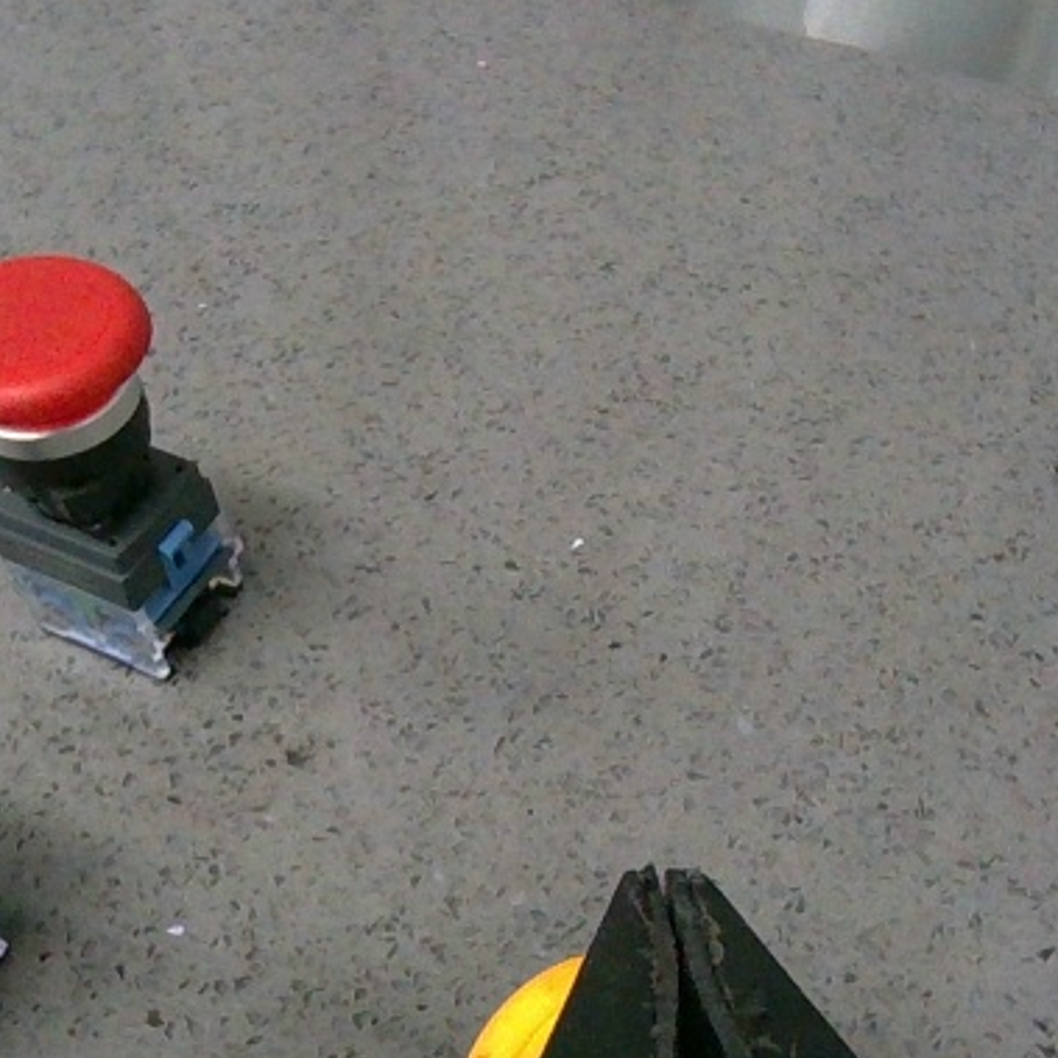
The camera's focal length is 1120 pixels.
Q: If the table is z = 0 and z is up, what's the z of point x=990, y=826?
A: 0.0 centimeters
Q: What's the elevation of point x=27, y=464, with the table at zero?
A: 6.1 centimeters
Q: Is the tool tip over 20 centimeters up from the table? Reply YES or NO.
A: NO
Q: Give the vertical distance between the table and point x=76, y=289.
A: 7.6 centimeters
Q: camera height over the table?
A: 19.9 centimeters
